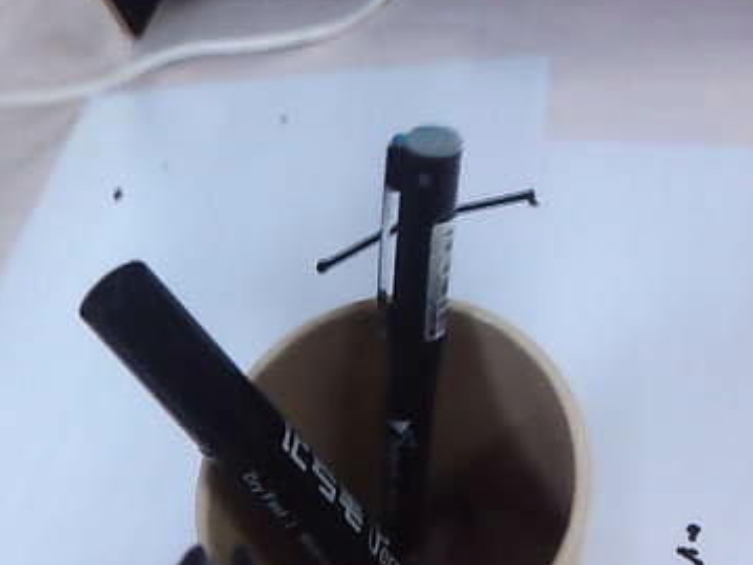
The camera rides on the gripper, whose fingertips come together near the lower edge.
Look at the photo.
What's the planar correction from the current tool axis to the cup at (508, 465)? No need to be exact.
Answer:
right 54 mm, down 96 mm
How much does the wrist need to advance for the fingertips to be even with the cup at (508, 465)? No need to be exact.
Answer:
101 mm
